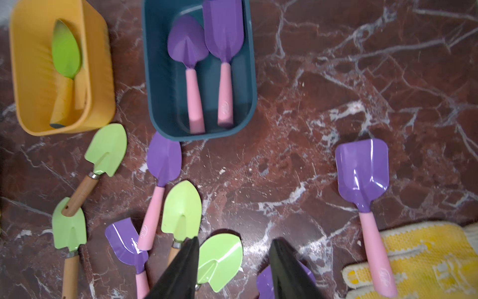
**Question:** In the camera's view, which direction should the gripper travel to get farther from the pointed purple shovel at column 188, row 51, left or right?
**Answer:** right

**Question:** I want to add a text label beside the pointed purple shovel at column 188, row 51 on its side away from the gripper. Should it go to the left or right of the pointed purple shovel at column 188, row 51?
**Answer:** left

